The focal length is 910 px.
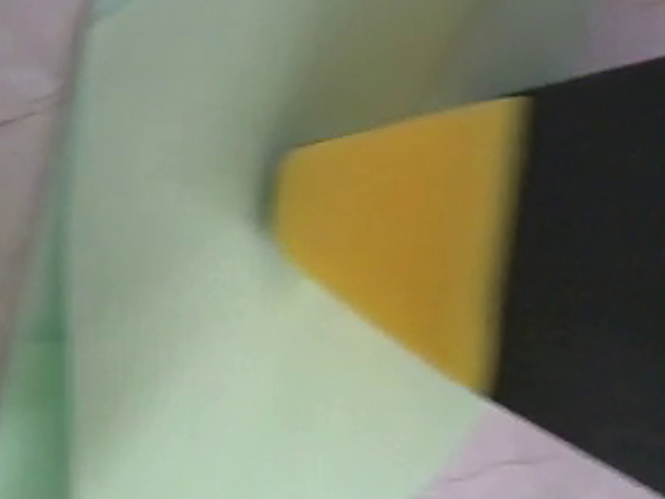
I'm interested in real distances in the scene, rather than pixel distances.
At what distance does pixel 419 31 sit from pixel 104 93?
2.16 inches

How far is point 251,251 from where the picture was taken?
13.1 cm

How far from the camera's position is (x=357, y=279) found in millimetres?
116

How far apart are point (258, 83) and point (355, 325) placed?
0.148 feet

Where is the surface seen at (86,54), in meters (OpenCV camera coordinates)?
(-0.029, -0.023, 0.107)

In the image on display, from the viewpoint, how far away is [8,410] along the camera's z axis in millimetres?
112

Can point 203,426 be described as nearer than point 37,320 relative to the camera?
No

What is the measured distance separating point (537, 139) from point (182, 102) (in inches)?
1.81

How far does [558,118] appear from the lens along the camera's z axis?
10.0cm

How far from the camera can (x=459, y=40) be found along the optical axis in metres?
0.15

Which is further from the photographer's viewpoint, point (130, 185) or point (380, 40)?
point (380, 40)

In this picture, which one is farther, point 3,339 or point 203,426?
point 203,426

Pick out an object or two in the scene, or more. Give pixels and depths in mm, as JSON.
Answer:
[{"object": "paper", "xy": [272, 118], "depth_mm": 127}]

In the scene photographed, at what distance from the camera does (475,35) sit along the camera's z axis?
5.94 inches

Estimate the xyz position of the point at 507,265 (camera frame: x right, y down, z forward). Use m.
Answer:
(0.020, 0.002, 0.103)

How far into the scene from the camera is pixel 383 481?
163 millimetres

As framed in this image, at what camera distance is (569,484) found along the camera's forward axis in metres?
0.21

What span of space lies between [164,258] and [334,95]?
1.38 inches
